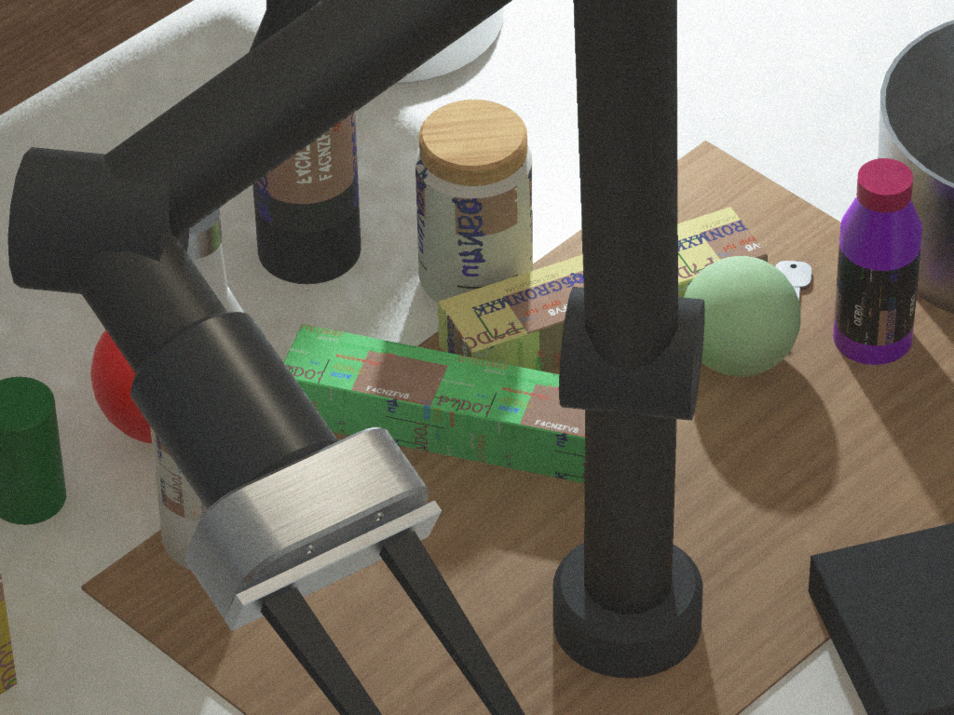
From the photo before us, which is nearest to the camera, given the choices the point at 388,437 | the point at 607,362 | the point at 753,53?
the point at 388,437

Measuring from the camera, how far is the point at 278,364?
1.599 metres

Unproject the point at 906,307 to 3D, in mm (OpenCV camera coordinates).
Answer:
(237, -28, 2164)

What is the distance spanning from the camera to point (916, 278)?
2158 millimetres

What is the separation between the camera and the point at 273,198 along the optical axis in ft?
7.233

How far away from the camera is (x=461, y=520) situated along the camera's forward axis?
2105mm

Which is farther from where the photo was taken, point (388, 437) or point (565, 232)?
point (565, 232)

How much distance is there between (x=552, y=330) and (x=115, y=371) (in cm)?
24.5

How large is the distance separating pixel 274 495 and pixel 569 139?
0.807m

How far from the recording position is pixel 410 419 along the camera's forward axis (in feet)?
6.983

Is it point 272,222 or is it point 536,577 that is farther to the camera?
point 272,222

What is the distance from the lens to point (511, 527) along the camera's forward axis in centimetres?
210.1

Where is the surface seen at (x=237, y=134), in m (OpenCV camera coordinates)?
(-0.099, -0.092, 1.612)

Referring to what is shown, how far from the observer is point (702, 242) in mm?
2209

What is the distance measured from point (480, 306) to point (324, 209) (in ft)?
0.356

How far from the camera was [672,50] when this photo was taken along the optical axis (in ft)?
5.580

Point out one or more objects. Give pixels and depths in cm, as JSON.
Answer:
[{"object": "bottle", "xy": [878, 266], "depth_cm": 213.5}, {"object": "ball", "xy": [745, 315], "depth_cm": 213.5}]

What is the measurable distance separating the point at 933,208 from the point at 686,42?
0.278 metres
